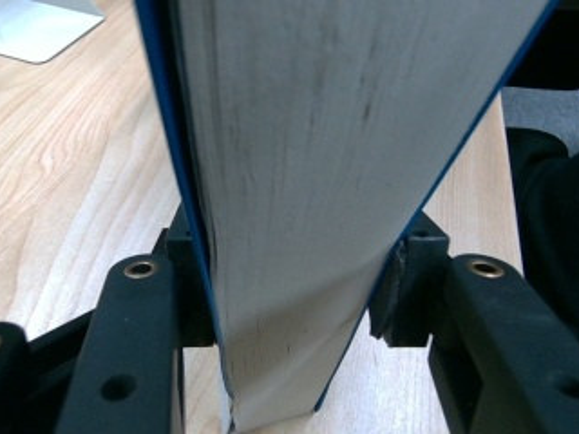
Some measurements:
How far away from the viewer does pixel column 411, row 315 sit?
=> It's roughly 8.8 centimetres from the lens.
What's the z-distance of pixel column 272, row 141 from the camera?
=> Somewhere near 5.3 centimetres.
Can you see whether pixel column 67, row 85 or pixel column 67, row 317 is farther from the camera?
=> Pixel column 67, row 85 sits farther back.
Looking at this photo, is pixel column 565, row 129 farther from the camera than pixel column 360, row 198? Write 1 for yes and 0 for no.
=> 1
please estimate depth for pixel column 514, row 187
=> Looks like 35.3 centimetres.
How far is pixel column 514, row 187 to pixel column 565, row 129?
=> Close to 112.6 centimetres.
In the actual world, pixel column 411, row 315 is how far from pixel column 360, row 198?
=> Roughly 3.7 centimetres in a straight line.
